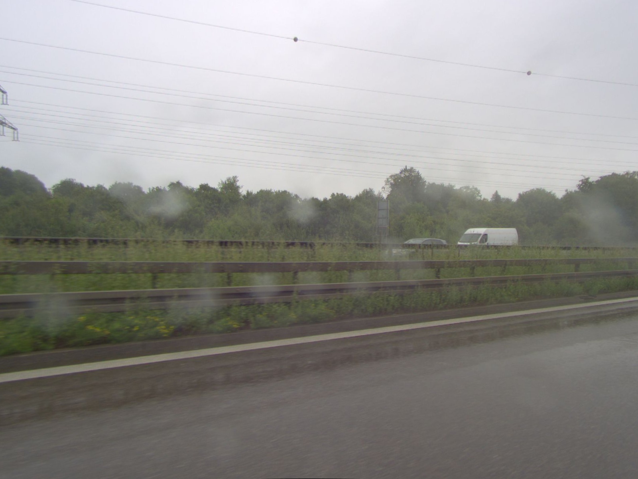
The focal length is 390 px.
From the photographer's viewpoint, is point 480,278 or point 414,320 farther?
point 480,278

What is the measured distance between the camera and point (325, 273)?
7.90 metres

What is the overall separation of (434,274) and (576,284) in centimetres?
564

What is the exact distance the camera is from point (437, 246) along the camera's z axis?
1165cm

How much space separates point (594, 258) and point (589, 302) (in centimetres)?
160

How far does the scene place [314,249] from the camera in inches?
390

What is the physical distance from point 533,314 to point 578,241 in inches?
299

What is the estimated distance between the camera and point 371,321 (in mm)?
7981

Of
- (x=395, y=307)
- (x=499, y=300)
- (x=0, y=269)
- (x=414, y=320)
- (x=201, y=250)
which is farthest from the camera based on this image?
(x=499, y=300)

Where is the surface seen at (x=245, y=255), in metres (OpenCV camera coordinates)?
(-1.64, 0.34, 8.67)

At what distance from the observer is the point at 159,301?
19.8 feet

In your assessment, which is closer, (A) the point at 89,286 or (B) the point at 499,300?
(A) the point at 89,286

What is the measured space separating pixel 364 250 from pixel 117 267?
221 inches

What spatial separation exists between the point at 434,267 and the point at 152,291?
6502 mm

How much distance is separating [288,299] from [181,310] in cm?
189

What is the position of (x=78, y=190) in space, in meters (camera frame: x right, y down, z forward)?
(-37.13, -7.21, 59.98)

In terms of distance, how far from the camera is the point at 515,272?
10.8 m

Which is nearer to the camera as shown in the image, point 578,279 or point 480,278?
point 480,278

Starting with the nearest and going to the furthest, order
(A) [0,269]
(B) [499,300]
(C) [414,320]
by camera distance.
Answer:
(A) [0,269] < (C) [414,320] < (B) [499,300]

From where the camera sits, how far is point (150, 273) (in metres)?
6.43

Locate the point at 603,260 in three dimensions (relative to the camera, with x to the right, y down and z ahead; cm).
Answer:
(995, 72, 1391)

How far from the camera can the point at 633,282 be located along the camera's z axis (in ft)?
47.6

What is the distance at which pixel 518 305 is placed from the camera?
10509 millimetres
